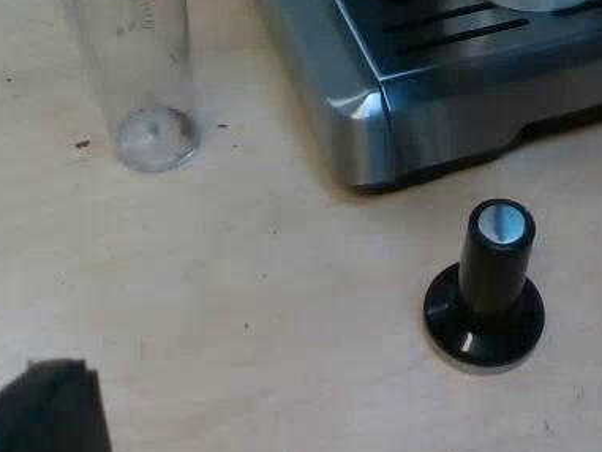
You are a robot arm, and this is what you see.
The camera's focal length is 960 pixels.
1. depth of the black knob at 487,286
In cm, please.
About 35.6 cm.
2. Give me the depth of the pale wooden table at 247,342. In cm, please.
About 39.6 cm.
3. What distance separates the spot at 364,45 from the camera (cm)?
About 41.7 cm.
